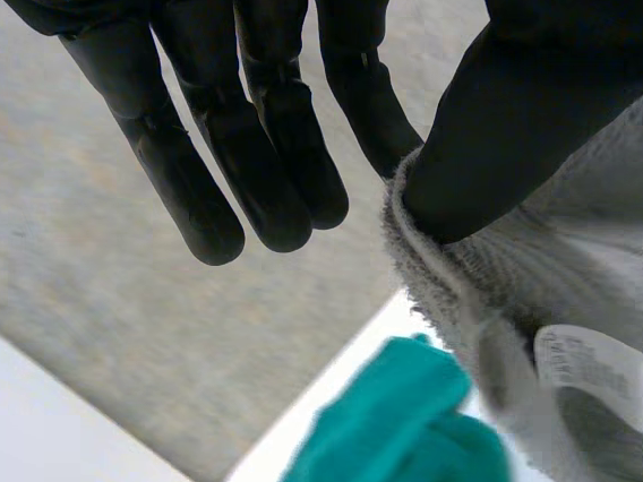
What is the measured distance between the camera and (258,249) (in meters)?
0.688

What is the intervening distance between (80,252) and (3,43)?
0.294 m

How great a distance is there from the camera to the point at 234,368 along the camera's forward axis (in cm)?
69.5

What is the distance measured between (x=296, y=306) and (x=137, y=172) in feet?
1.009

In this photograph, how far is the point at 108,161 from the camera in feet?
2.113

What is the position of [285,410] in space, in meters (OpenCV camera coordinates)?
(-0.057, 0.274, 0.711)

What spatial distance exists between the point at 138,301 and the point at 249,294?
0.163 meters

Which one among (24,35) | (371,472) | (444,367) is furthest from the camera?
(24,35)

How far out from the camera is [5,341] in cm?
63.0

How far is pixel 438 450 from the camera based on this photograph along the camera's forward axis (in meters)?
0.337

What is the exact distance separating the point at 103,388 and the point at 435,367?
1.643ft

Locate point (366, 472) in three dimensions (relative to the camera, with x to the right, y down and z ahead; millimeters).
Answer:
(37, 190, 356)

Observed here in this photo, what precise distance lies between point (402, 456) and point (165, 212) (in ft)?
1.574

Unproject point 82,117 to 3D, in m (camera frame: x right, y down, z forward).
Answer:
(-0.335, -0.173, 0.634)

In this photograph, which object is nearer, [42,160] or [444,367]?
[444,367]

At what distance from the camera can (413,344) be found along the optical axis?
0.503 m

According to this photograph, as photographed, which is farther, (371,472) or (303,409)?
(303,409)

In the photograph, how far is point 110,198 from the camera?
0.648 m

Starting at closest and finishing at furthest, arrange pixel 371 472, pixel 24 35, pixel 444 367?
pixel 371 472 < pixel 444 367 < pixel 24 35

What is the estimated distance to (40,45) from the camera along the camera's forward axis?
0.620 m

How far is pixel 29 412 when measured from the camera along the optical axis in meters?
0.551

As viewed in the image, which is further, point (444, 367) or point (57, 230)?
point (57, 230)

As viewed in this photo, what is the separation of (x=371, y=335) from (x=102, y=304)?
40.2 cm
